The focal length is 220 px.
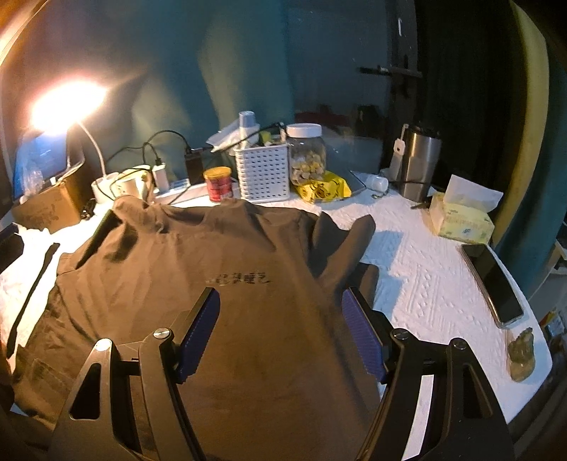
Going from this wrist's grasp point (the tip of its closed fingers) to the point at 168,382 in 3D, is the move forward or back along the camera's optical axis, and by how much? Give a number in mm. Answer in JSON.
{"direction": "back", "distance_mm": 81}

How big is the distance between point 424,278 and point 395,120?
0.428 metres

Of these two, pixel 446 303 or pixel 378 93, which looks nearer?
pixel 446 303

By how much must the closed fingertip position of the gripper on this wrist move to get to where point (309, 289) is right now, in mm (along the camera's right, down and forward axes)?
(33, 30, 114)

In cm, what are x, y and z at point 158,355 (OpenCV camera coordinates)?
(-4.2, 4.3, 5.8)

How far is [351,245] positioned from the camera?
0.286 m

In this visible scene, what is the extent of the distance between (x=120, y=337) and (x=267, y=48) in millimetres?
493

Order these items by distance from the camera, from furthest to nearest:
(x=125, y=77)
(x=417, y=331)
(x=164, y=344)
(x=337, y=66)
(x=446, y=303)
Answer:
(x=337, y=66)
(x=125, y=77)
(x=446, y=303)
(x=417, y=331)
(x=164, y=344)

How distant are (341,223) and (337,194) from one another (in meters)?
0.073

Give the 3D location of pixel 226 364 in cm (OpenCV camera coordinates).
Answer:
(-5.2, 13.1, 18.1)

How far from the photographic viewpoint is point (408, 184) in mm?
403

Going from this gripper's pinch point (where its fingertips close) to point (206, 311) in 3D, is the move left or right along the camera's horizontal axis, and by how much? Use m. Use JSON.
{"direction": "left", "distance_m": 0.035}

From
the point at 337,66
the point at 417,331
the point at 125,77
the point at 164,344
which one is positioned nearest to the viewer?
the point at 164,344

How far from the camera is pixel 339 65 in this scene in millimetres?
412

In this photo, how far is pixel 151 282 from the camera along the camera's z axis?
26.5 cm

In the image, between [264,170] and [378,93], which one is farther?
[378,93]

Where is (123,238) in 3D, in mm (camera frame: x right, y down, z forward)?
(-278, 13, 315)

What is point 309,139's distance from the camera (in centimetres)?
36.7

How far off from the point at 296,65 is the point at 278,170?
278 mm

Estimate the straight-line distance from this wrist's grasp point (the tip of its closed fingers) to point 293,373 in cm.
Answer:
10.8

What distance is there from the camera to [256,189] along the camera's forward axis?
0.415m

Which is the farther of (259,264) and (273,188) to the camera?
(273,188)

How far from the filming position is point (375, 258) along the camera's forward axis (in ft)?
0.949

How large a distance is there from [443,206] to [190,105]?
52.5 cm

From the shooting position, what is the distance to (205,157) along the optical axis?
0.443m

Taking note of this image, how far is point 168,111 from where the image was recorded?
374mm

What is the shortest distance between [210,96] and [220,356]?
0.453 metres
